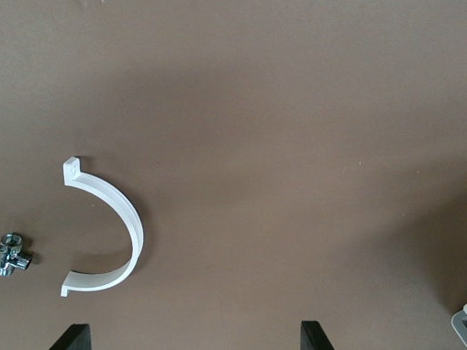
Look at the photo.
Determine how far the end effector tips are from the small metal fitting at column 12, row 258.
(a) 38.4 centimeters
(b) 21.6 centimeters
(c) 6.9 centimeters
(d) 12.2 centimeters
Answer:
(a) 38.4 centimeters
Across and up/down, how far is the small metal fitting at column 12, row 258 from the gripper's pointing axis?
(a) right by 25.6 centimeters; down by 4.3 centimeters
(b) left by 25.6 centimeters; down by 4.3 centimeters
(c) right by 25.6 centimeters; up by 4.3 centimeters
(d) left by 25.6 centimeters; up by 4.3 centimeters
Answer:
(b) left by 25.6 centimeters; down by 4.3 centimeters
